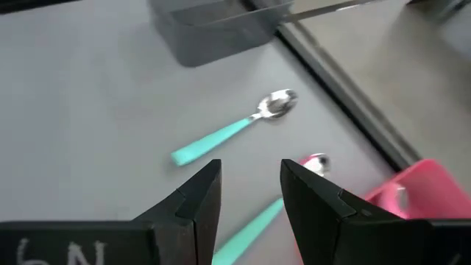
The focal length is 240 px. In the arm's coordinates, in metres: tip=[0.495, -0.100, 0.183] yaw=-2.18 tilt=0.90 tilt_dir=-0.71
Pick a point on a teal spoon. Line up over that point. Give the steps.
Teal spoon: pixel (235, 129)
Going straight down, the gripper lands at: (222, 231)
Gap right in the image ≈ 0.013 m
Gap up in the image ≈ 0.121 m
Image right, in the arm's axes = (cos(yaw), sin(yaw)) = (cos(-2.18), sin(-2.18)) = (-0.572, -0.820)
Image up, in the arm's axes = (-sin(yaw), cos(yaw)) = (0.820, -0.572)
Move = gap right × image right + gap up × image up = 0.013 × (-0.572, -0.820) + 0.121 × (0.820, -0.572) = (0.092, -0.080) m
New position = tip + move = (0.495, -0.100) + (0.092, -0.080) = (0.587, -0.180) m
Length of the move = √(0.092² + (-0.080)²) = 0.122 m
Lined up before the move (within 0.02 m)? 0.122 ≥ 0.02, so no
